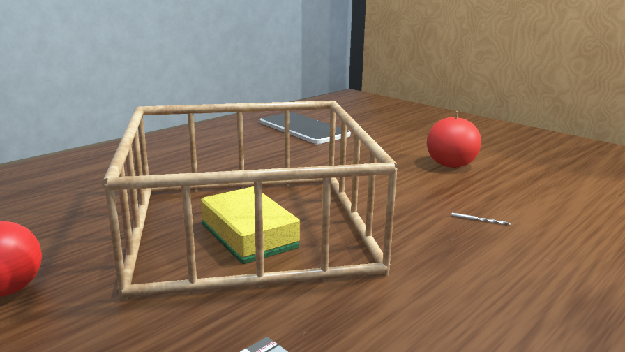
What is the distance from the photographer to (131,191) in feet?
1.628

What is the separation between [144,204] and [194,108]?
116mm

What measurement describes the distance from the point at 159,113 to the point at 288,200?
0.168 m

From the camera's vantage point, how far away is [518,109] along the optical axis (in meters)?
0.962

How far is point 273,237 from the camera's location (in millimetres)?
479

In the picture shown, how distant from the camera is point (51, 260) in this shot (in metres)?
0.472

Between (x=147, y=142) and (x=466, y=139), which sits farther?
(x=147, y=142)

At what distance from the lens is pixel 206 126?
87.2 centimetres

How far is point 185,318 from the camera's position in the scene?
398 mm

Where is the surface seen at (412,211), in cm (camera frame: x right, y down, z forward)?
(10.7, 3.9, 57.8)

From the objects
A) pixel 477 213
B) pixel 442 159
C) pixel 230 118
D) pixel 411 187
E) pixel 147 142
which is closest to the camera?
pixel 477 213

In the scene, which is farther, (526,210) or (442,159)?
(442,159)

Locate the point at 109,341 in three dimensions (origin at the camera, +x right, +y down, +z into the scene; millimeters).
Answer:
(-140, 114, 373)

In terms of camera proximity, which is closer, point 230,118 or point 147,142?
point 147,142

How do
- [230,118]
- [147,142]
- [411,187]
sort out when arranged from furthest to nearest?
1. [230,118]
2. [147,142]
3. [411,187]

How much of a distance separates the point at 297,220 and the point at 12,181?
1.239ft

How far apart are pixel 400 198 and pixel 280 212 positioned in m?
0.170

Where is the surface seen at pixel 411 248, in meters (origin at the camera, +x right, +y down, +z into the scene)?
(0.093, 0.068, 0.502)

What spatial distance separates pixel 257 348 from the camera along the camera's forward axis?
1.105ft

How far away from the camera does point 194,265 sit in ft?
1.379

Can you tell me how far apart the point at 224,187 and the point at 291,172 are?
23.5cm

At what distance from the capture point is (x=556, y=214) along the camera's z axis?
1.892 feet

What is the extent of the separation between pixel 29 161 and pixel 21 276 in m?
0.346
